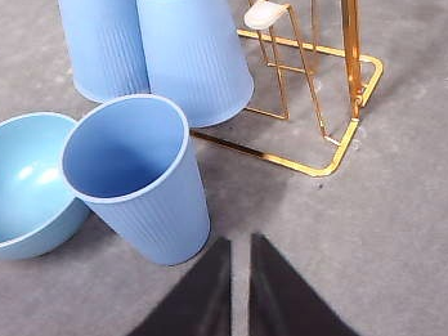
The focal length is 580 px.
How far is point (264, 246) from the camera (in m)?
0.11
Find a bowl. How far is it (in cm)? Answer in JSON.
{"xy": [5, 205], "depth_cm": 46.7}
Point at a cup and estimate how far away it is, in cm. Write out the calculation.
Position in the image: (129, 157)
Edge pixels: (113, 99), (151, 259)
Size in pixels = √((151 − 113)² + (259 − 99)²) = 164 px
True size ≈ 11.3 cm
Depth = focal length × true size ÷ size in pixels = 580 × 11.3 ÷ 164 = 40.0 cm
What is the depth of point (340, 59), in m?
0.51
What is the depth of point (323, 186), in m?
0.43
